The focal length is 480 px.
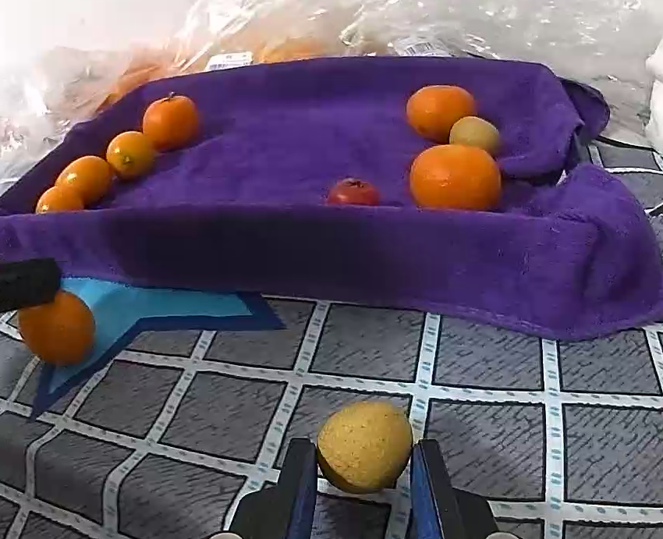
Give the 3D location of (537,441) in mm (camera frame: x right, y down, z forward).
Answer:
(61, 50, 126)

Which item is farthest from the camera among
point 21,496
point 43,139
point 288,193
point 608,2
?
point 43,139

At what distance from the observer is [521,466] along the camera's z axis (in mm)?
121

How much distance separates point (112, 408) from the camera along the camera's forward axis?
162mm

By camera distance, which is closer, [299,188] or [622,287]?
[622,287]

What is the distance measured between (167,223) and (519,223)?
136mm

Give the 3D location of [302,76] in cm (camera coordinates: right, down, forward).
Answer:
(-2.3, -14.5, 34.0)

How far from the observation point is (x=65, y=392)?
0.171 meters

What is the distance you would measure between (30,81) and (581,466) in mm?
548

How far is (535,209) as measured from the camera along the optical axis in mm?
200

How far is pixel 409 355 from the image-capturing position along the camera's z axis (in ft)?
0.529

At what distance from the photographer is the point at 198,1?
1.410ft

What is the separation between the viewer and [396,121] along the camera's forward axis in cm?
30.2

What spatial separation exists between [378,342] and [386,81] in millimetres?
223

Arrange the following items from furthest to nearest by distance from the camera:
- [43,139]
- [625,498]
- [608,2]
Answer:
[43,139], [608,2], [625,498]

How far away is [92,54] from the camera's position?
0.444 m

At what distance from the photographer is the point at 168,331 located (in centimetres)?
19.0

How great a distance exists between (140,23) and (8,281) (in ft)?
1.509

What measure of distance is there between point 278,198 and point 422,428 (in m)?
0.148

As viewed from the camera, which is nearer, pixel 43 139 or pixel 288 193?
pixel 288 193

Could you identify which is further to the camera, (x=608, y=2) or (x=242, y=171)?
(x=608, y=2)

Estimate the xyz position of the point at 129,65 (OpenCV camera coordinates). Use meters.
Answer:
(-0.204, -0.211, 0.428)

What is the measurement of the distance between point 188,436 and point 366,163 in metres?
0.173
